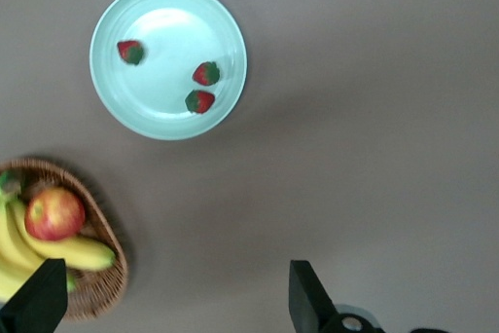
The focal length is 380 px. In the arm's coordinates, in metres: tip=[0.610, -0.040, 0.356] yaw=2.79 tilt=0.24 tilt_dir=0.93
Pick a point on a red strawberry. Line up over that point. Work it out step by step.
Red strawberry: pixel (198, 100)
Spot straight below the gripper: (213, 88)
Offset right in the picture ≈ -0.018 m
Offset up in the picture ≈ -0.011 m
Picture right, in the arm's axes = (cos(yaw), sin(yaw)) = (cos(2.79), sin(2.79)) = (-0.939, 0.344)
Picture up, in the arm's axes = (-sin(yaw), cos(yaw)) = (-0.344, -0.939)
Move = offset right * picture right + offset up * picture up = -0.018 * (-0.939, 0.344) + (-0.011) * (-0.344, -0.939) = (0.021, 0.004) m
Goal = tip + move = (0.610, -0.040) + (0.021, 0.004) = (0.631, -0.036) m
Length of the move = sqrt(0.021^2 + 0.004^2) = 0.021 m
Already lined up (within 0.02 m)? 0.021 >= 0.02, so no
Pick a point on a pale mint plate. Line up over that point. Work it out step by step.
Pale mint plate: pixel (184, 28)
Spot straight below the gripper: (213, 88)
Offset right in the picture ≈ -0.037 m
Offset up in the picture ≈ 0.077 m
Picture right, in the arm's axes = (cos(yaw), sin(yaw)) = (cos(2.79), sin(2.79)) = (-0.939, 0.344)
Picture up, in the arm's axes = (-sin(yaw), cos(yaw)) = (-0.344, -0.939)
Move = offset right * picture right + offset up * picture up = -0.037 * (-0.939, 0.344) + 0.077 * (-0.344, -0.939) = (0.008, -0.085) m
Goal = tip + move = (0.610, -0.040) + (0.008, -0.085) = (0.618, -0.125) m
Length of the move = sqrt(0.008^2 + (-0.085)^2) = 0.085 m
Already lined up (within 0.02 m)? 0.085 >= 0.02, so no
